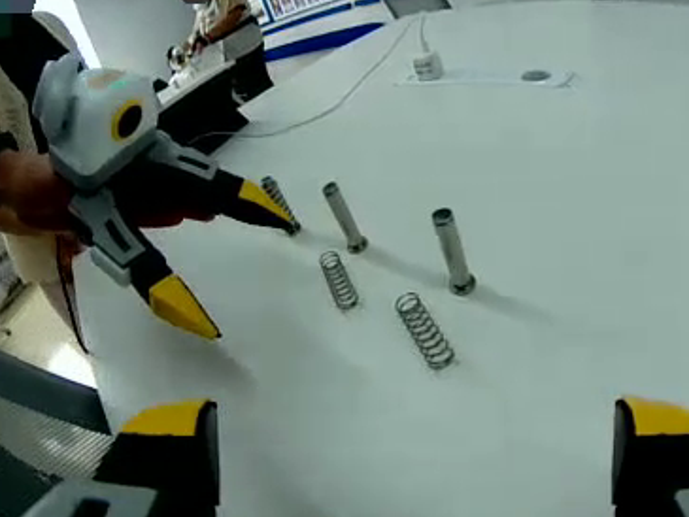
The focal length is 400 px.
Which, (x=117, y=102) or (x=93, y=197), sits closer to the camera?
(x=117, y=102)

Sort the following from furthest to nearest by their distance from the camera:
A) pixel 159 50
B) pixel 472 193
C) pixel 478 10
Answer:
pixel 159 50, pixel 478 10, pixel 472 193

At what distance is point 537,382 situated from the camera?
0.559ft

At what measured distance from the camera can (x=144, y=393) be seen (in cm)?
27.8

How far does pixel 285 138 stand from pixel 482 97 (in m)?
0.290

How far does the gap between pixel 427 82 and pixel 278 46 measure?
3.570m

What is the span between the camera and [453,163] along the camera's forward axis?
34.2cm

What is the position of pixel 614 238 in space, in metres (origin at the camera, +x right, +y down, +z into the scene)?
(0.168, -0.009, 0.207)

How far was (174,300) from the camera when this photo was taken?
0.218 meters

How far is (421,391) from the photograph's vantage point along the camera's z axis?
0.642 ft

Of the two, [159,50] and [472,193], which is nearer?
[472,193]

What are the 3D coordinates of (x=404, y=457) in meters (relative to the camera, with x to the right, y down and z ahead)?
(0.025, 0.096, 0.173)

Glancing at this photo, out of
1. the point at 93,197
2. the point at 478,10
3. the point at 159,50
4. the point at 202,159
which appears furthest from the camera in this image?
the point at 159,50

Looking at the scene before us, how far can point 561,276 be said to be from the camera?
8.18 inches

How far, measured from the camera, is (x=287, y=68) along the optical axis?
11.988ft

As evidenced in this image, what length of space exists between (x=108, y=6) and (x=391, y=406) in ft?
16.135

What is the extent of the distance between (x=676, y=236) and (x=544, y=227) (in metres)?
0.092

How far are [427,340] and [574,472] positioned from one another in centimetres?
10.4

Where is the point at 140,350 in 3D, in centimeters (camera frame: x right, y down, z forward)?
(-18.9, 8.5, 32.3)

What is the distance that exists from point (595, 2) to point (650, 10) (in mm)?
164

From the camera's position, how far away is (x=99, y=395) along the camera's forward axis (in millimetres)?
300

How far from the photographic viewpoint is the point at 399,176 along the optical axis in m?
0.361

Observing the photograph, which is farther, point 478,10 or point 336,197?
point 478,10
